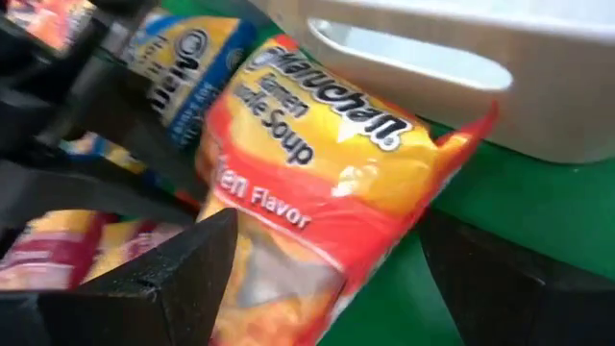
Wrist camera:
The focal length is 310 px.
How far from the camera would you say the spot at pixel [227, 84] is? 19.0 centimetres
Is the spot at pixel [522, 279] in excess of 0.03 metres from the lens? yes
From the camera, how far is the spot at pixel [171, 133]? 18.1 centimetres
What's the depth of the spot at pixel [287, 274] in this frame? 10.5 centimetres
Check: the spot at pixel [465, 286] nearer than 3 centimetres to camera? no
